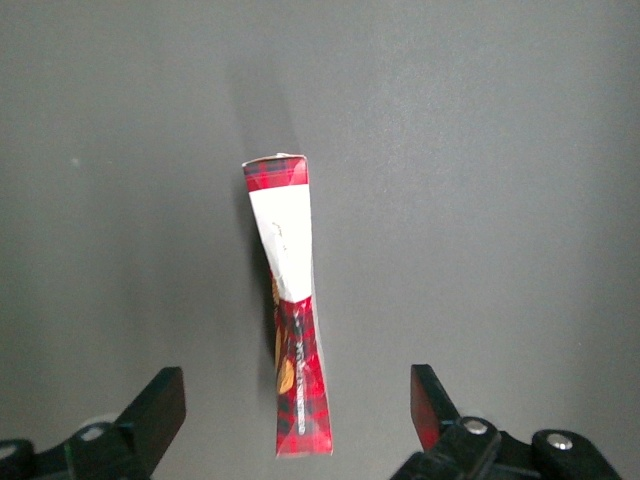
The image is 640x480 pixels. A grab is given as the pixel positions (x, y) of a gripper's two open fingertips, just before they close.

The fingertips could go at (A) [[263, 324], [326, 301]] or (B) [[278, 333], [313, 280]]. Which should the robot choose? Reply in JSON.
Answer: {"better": "A", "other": "too_narrow"}

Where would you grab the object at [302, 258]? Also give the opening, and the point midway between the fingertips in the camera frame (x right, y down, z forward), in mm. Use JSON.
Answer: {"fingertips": [[263, 310], [328, 304]], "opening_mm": 47, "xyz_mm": [-20, 45, 282]}

